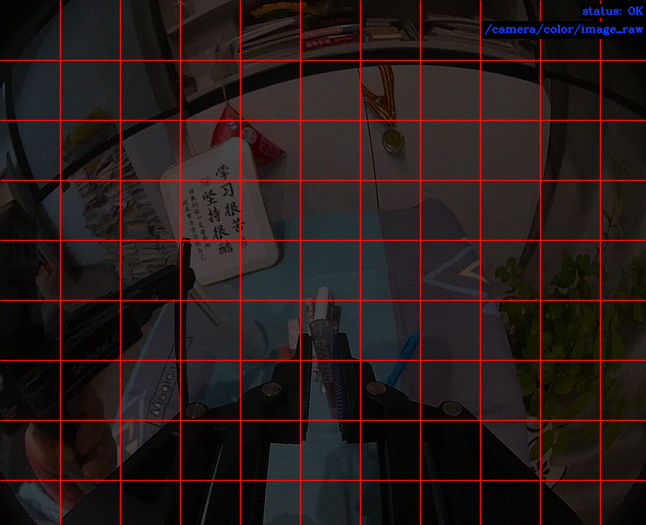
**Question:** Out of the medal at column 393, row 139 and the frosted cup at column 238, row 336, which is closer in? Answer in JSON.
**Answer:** {"estimate": "frosted cup"}

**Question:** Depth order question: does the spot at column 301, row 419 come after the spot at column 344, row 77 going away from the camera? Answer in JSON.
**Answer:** {"estimate": false}

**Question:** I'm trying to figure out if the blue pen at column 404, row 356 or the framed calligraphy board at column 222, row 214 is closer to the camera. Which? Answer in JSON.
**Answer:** {"estimate": "blue pen"}

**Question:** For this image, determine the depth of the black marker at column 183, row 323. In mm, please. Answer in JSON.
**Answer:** {"estimate_mm": 165}

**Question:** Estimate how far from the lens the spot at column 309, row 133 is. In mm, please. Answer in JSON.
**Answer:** {"estimate_mm": 567}

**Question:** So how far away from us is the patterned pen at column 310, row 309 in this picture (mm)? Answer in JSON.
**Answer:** {"estimate_mm": 351}

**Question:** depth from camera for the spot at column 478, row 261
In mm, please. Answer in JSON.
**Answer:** {"estimate_mm": 354}

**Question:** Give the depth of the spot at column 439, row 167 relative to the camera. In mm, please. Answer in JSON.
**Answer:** {"estimate_mm": 564}

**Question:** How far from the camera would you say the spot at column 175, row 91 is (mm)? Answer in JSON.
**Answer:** {"estimate_mm": 488}

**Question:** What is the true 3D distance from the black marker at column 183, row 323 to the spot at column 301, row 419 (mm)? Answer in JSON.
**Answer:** {"estimate_mm": 137}

